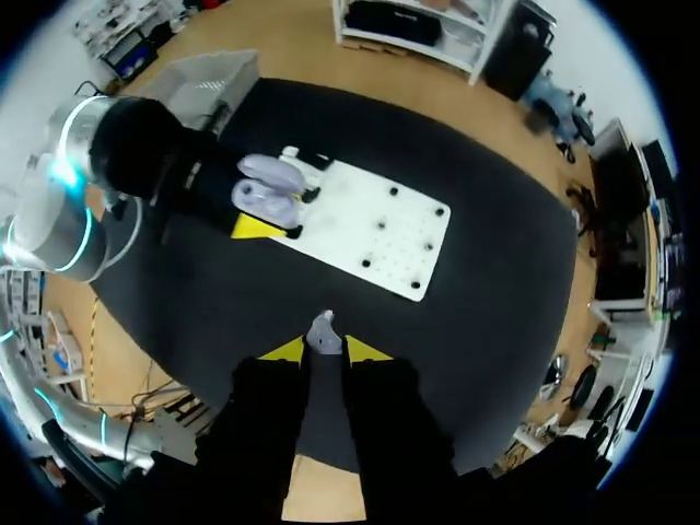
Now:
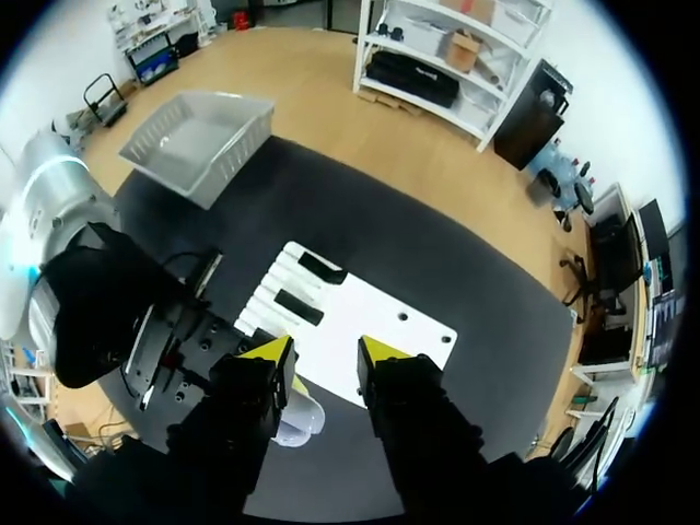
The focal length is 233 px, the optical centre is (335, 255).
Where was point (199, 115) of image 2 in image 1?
[192, 77]
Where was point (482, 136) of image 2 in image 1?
[471, 69]
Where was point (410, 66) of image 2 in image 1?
[388, 11]
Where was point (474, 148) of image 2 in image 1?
[465, 81]
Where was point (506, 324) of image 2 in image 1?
[500, 206]
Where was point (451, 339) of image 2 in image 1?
[444, 212]
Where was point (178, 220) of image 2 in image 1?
hidden
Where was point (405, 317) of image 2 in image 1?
[395, 191]
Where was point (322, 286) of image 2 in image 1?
[316, 174]
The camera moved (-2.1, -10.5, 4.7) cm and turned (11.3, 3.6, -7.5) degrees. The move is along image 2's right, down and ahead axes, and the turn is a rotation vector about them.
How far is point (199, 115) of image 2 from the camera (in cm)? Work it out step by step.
Match in image 1: (192, 77)
Lens distortion: too large to triangulate
Estimated depth ≈ 43.6 cm
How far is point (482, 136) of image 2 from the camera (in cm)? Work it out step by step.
Match in image 1: (471, 69)
Lens distortion: too large to triangulate
Estimated depth ≈ 132.2 cm
